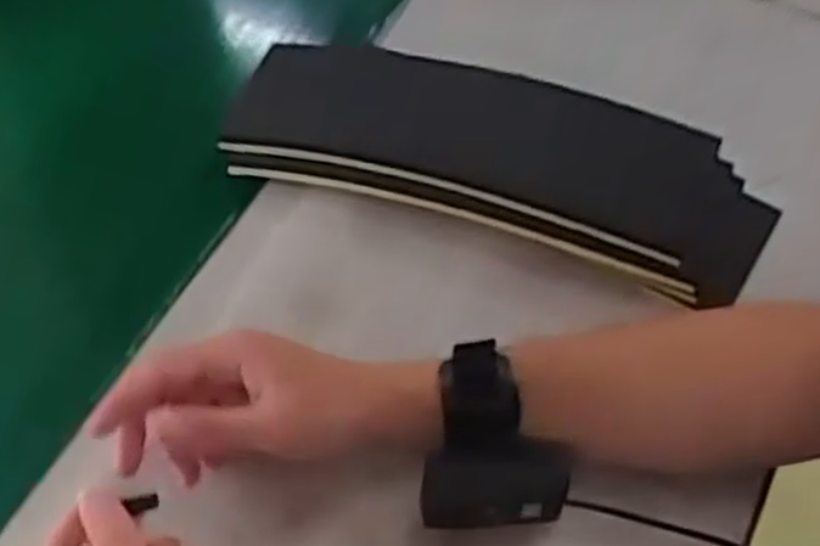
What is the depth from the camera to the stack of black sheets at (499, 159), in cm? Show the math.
Opposite edges: (244, 87), (771, 236)
True size across the view ≈ 33.9 cm
Size in pixels = √((771 − 244)² + (236 − 87)²) = 548 px
Focal length ≈ 940 px
Depth = focal length × true size / size in pixels = 940 × 33.9 / 548 = 58.1 cm
